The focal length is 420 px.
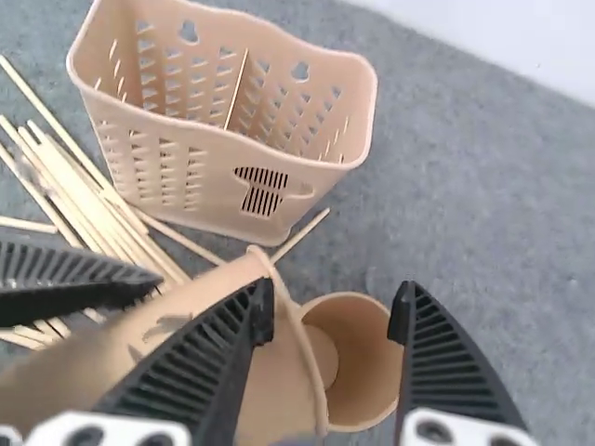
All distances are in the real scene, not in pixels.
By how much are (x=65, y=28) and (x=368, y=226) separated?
318 mm

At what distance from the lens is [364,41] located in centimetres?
46.6

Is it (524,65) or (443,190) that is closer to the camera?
(443,190)

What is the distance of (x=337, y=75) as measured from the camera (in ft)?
0.822

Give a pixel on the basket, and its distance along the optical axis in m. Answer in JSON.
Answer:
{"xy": [224, 139], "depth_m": 0.206}

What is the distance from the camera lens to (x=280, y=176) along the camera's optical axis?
0.839 feet

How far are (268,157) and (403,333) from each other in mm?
129

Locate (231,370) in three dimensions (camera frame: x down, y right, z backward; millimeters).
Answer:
(33, -17, -95)

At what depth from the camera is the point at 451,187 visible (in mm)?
434

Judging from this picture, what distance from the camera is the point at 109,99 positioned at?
0.627 feet

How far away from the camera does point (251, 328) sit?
0.115m

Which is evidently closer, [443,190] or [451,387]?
[451,387]

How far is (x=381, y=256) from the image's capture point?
1.253 feet

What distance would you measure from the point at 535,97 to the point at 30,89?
53.7cm

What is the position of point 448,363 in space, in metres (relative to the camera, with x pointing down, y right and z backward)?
(0.031, 0.031, -0.092)

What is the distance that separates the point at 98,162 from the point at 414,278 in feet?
0.939

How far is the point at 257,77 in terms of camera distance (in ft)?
0.867

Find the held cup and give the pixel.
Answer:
(104, 368)

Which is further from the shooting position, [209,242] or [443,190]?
[443,190]
